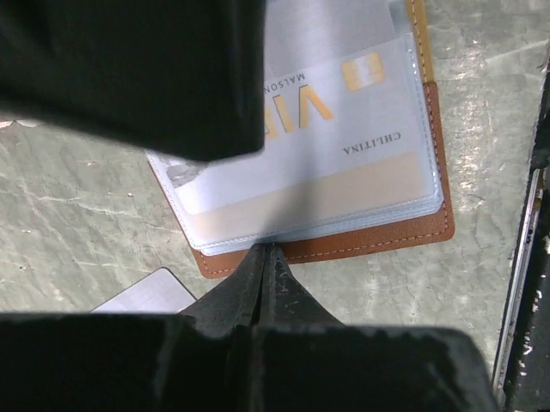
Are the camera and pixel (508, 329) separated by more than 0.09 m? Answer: Yes
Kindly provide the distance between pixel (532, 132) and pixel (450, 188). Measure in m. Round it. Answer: Approximately 0.03 m
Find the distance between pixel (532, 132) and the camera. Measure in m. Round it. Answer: Approximately 0.12 m
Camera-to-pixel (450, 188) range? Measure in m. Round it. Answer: Approximately 0.13 m
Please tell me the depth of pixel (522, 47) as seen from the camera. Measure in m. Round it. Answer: Approximately 0.11 m
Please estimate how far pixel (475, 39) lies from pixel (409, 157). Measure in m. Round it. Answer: Approximately 0.04 m
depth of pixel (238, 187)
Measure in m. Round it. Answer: Approximately 0.13 m
